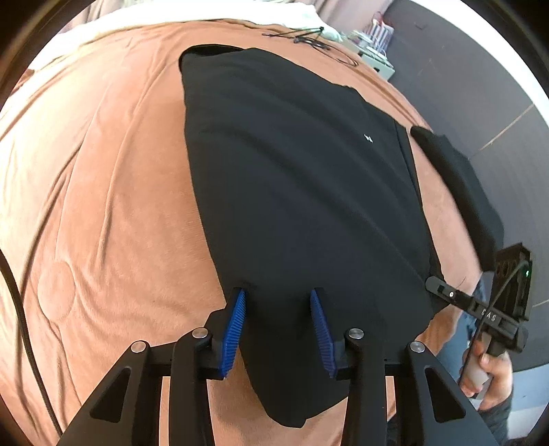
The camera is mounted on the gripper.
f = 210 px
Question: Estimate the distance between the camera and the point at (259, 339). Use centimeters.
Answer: That's 12 centimetres.

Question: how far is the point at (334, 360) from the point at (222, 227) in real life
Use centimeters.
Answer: Roughly 10 centimetres in a straight line.

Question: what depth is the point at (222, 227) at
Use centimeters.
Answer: Close to 13 centimetres.

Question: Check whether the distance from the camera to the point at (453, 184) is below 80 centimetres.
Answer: yep

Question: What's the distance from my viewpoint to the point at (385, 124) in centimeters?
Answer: It's about 30 centimetres away.

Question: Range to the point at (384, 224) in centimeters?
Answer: Somewhere near 18 centimetres.

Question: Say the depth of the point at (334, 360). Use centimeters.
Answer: 6 centimetres.

